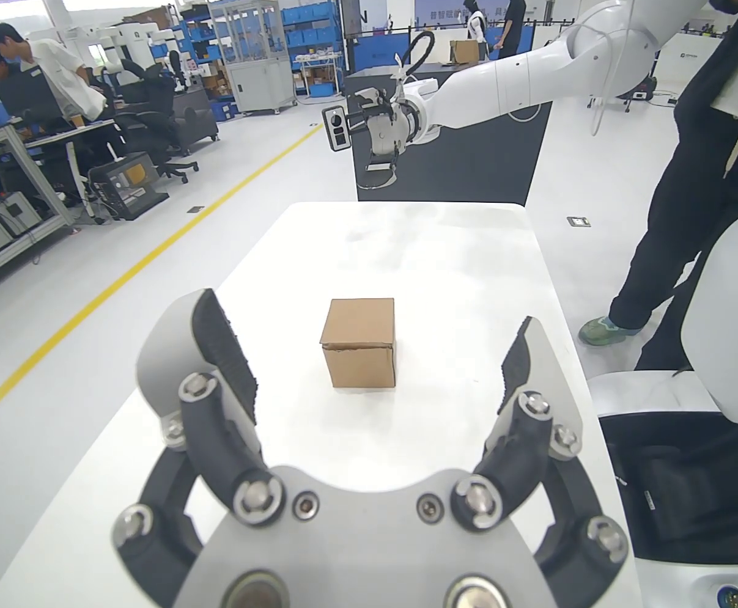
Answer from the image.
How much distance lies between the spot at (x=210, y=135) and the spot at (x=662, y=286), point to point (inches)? approx 196.5 inches
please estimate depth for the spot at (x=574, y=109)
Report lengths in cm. That's 399.1 centimetres.
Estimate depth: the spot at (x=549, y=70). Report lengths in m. 0.423 metres.
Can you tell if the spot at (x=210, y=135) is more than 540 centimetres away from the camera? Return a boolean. False
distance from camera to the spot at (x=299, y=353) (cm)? Looks like 43.3 centimetres.
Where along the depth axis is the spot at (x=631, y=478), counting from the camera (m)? That's 0.625 metres.
